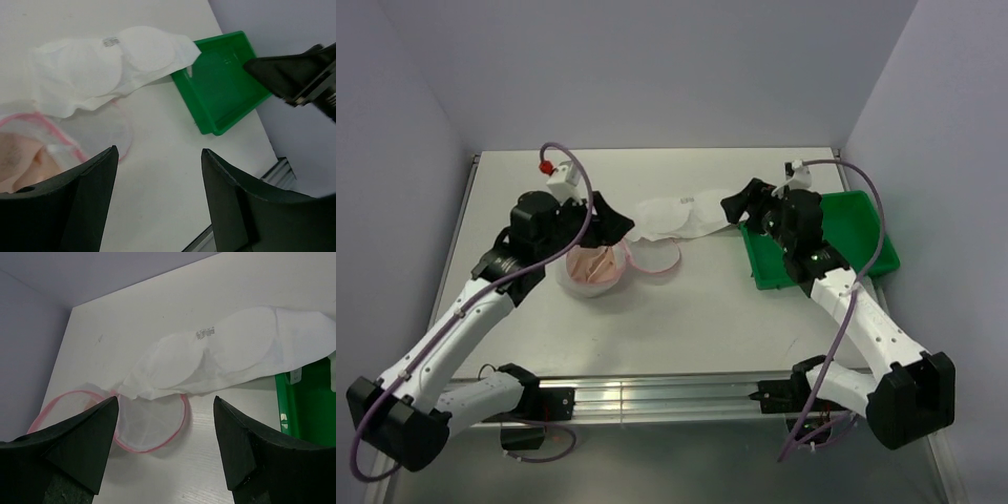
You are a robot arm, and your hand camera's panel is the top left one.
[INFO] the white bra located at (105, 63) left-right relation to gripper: left
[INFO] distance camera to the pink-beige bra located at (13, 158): 10 inches
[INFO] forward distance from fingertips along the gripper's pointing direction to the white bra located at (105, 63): 12 inches
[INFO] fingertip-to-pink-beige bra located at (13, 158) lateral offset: 8 inches left
